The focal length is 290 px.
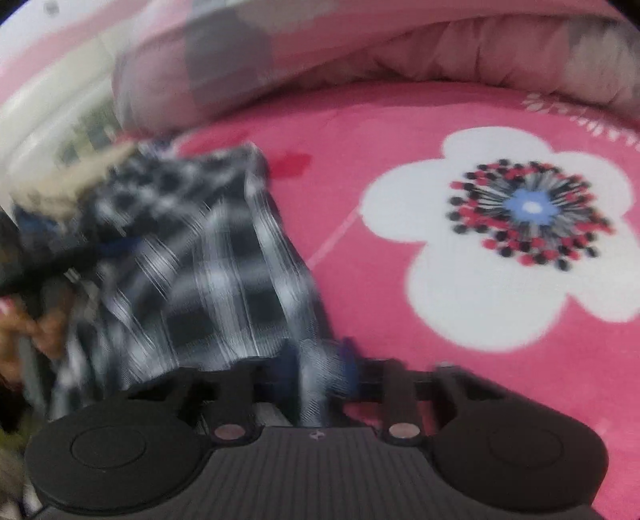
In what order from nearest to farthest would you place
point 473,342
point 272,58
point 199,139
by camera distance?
point 473,342, point 272,58, point 199,139

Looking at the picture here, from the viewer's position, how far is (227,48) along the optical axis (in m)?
0.29

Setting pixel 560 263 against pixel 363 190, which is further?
pixel 363 190

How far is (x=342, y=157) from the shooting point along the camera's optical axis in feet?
0.89

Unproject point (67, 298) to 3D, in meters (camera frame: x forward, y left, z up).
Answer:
(0.210, 0.237, -0.023)

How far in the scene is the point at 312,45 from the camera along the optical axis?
11.11 inches

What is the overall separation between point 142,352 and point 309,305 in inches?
4.63

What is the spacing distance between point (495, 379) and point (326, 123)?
1.028 ft

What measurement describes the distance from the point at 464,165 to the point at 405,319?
0.15 metres

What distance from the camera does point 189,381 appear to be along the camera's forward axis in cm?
7.4

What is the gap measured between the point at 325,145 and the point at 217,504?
1.010ft

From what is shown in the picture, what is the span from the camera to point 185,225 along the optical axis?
253 millimetres

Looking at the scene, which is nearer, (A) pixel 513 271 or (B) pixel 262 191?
(A) pixel 513 271

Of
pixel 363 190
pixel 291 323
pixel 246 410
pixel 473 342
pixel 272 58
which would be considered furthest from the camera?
pixel 272 58

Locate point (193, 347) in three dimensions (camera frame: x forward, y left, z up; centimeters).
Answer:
(17.0, 7.7, -4.5)

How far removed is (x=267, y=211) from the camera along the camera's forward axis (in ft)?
0.78

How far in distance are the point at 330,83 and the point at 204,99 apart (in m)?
0.19

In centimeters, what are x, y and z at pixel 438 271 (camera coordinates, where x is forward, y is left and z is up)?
(17.2, -7.4, 0.2)

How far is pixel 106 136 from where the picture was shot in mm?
634

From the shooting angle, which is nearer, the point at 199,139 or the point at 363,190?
the point at 363,190

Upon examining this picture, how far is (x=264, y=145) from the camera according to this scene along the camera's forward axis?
0.33m

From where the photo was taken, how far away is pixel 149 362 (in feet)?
0.54

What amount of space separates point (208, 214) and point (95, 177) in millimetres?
325
